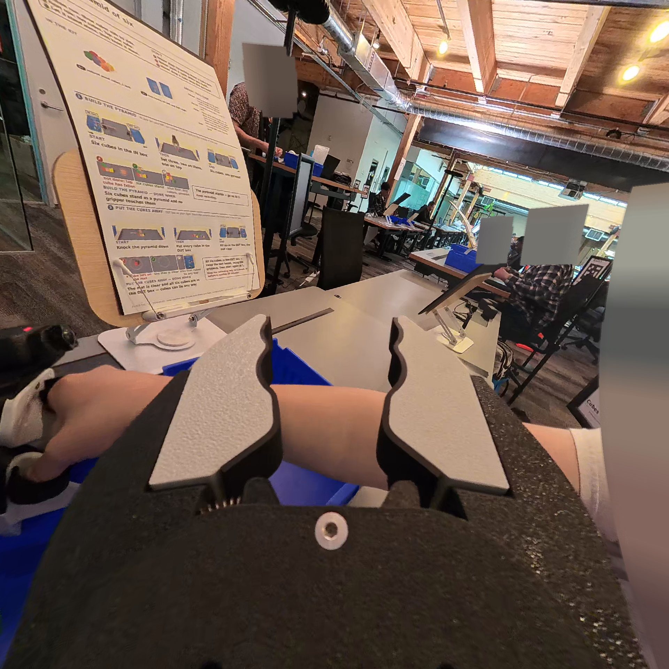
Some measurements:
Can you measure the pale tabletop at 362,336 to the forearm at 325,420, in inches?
approximately 26.4 inches

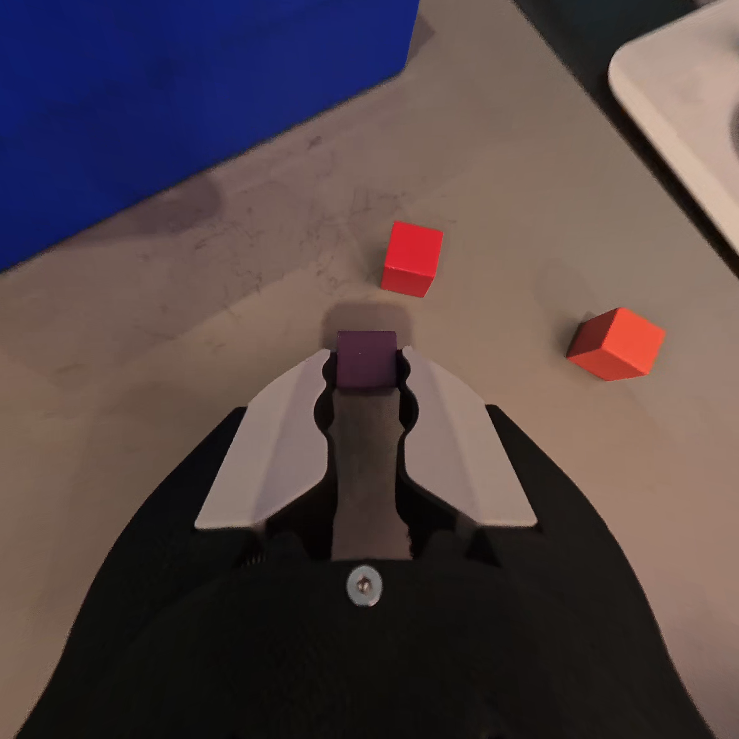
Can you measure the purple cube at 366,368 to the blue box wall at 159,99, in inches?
approximately 5.8 inches

